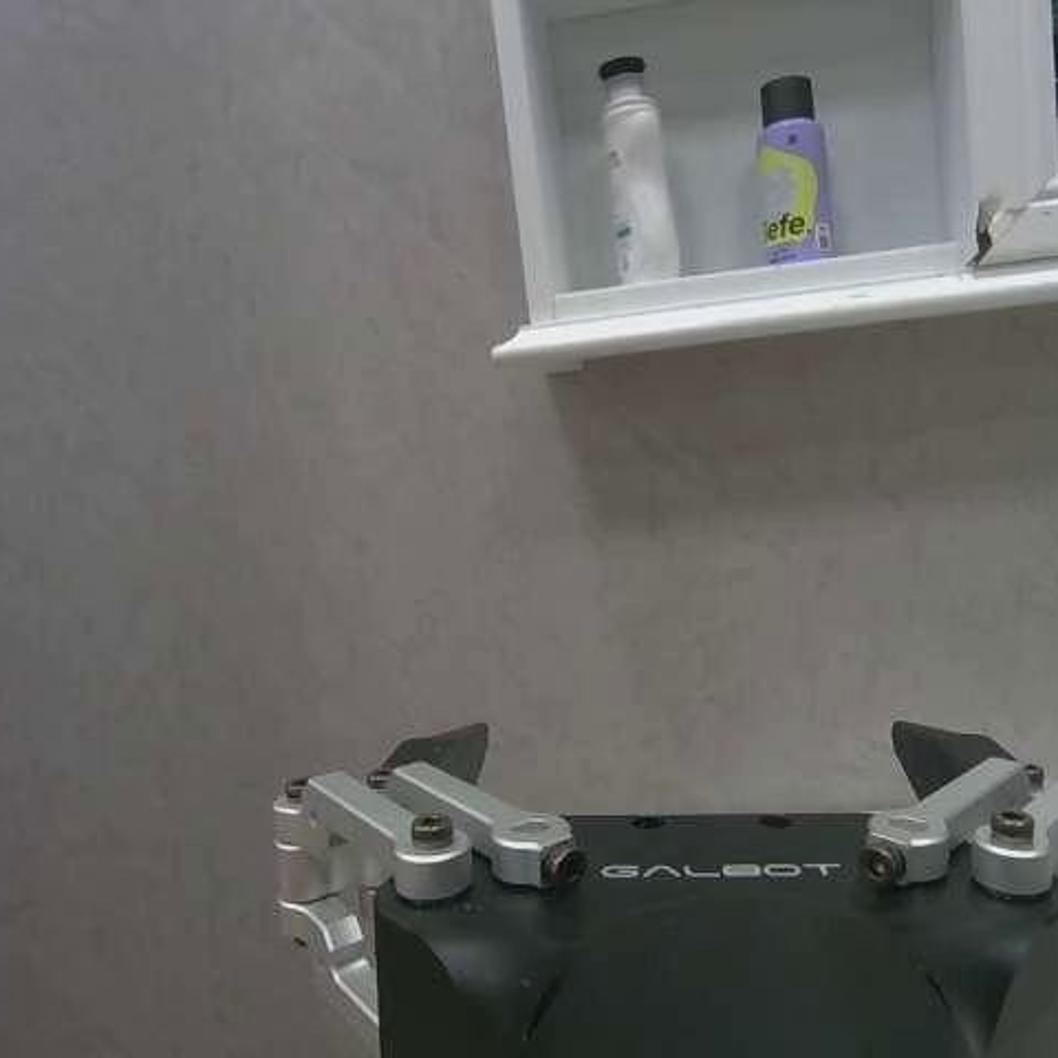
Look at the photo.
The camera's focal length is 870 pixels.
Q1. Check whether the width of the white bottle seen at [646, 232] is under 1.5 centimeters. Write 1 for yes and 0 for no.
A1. 0

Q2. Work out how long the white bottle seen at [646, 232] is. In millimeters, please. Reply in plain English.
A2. Based on the photo, the length of the white bottle seen at [646, 232] is estimated at 143 millimeters.

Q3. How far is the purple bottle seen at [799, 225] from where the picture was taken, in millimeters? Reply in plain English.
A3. Relative to the camera, the purple bottle seen at [799, 225] sits at a depth of 555 millimeters.

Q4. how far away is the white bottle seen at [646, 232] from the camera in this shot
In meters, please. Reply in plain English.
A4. The white bottle seen at [646, 232] has a depth from the camera of 0.565 meters.

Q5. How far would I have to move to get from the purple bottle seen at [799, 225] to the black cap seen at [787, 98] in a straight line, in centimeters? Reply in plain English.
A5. The actual distance between the purple bottle seen at [799, 225] and the black cap seen at [787, 98] is close to 8.1 centimeters.

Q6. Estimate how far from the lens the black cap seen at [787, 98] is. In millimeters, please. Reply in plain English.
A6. The black cap seen at [787, 98] is at a depth of 550 millimeters.

